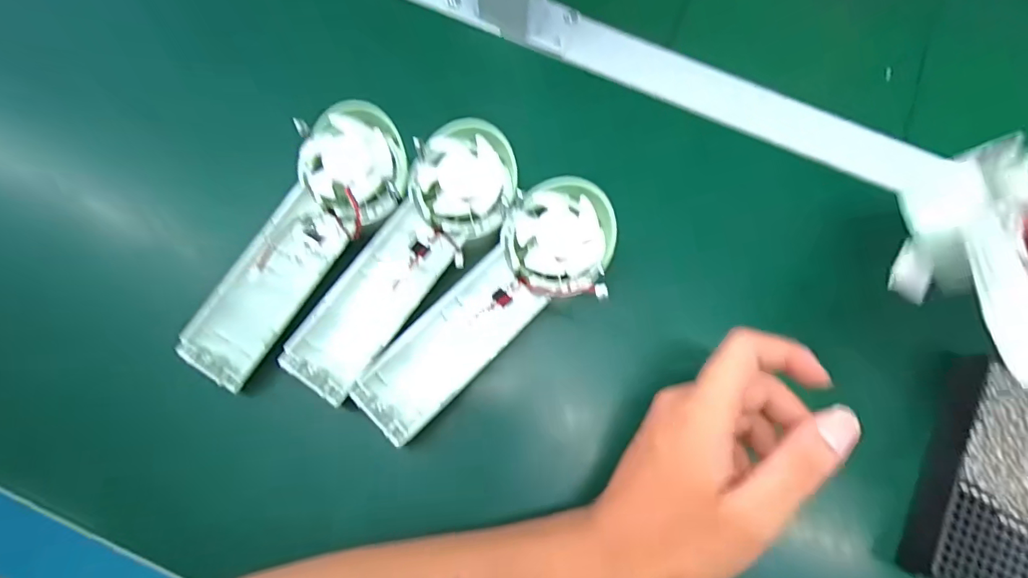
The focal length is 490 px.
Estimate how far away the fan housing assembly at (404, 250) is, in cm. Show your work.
Opposite edges: (499, 130), (317, 394)
Actual span ≈ 18.9 cm
Span in the image = sqrt((499 - 317)^2 + (394 - 130)^2) = 321 px
Distance from the camera = focal length * actual span / span in the image = 490 * 18.9 / 321 = 28.9 cm
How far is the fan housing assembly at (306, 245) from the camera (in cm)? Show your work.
Opposite edges: (378, 106), (226, 389)
Actual span ≈ 18.4 cm
Span in the image = sqrt((378 - 226)^2 + (389 - 106)^2) = 321 px
Distance from the camera = focal length * actual span / span in the image = 490 * 18.4 / 321 = 28.1 cm
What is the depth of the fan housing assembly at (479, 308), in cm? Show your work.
Opposite edges: (607, 197), (389, 441)
Actual span ≈ 19.0 cm
Span in the image = sqrt((607 - 389)^2 + (441 - 197)^2) = 327 px
Distance from the camera = focal length * actual span / span in the image = 490 * 19.0 / 327 = 28.5 cm
